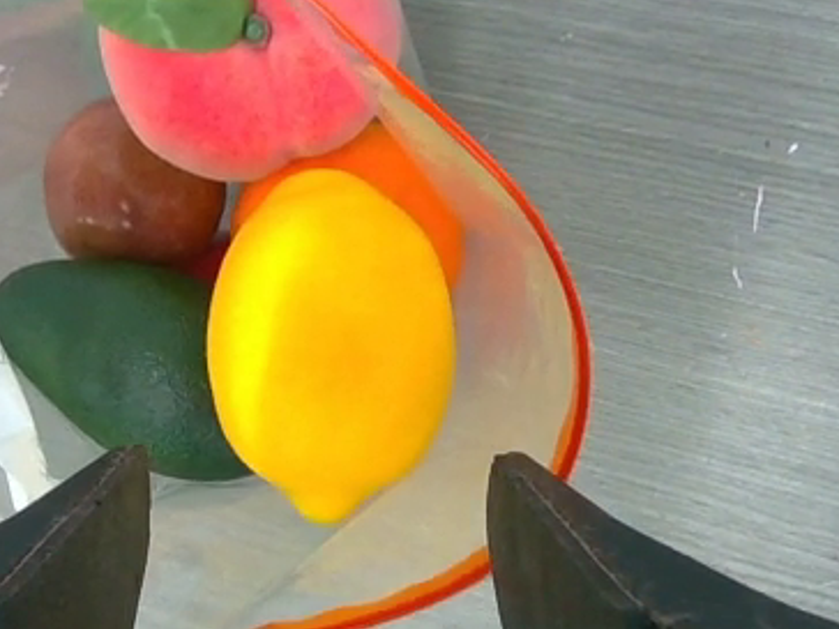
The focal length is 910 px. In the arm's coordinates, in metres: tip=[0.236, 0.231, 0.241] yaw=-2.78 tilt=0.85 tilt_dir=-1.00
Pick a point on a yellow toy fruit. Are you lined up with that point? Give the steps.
Yellow toy fruit: pixel (333, 316)
Spot straight below the gripper: (385, 427)
Gap right in the picture ≈ -0.011 m
Gap up in the picture ≈ 0.025 m
Picture right, in the arm's axes = (cos(yaw), sin(yaw)) = (cos(-2.78), sin(-2.78)) = (-0.935, -0.354)
Picture up, in the arm's axes = (-sin(yaw), cos(yaw)) = (0.354, -0.935)
Move = gap right × picture right + gap up × picture up = -0.011 × (-0.935, -0.354) + 0.025 × (0.354, -0.935) = (0.019, -0.019) m
Goal = tip + move = (0.236, 0.231) + (0.019, -0.019) = (0.255, 0.212) m
Length of the move = √(0.019² + (-0.019)²) = 0.027 m
Lined up (within 0.02 m)? 0.027 ≥ 0.02, so no
